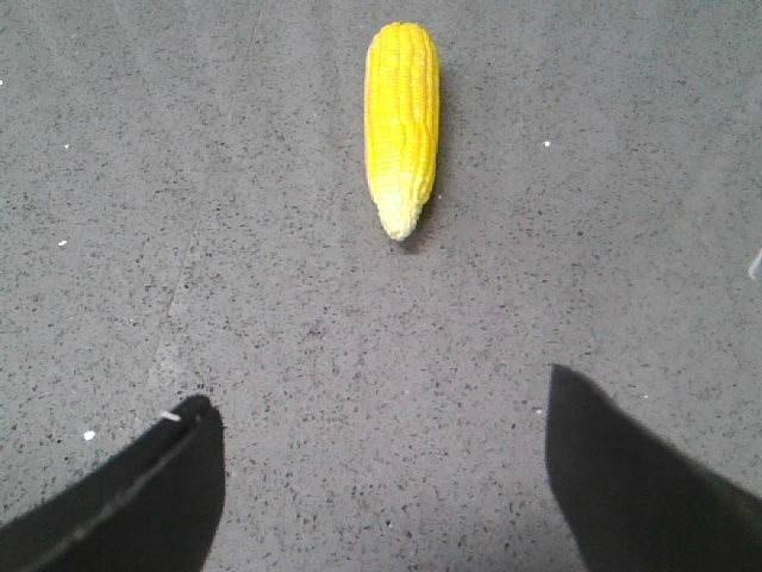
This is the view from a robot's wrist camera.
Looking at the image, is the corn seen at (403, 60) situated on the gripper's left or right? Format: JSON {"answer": "right"}
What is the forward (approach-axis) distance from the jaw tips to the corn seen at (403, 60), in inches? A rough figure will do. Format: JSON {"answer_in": 12}
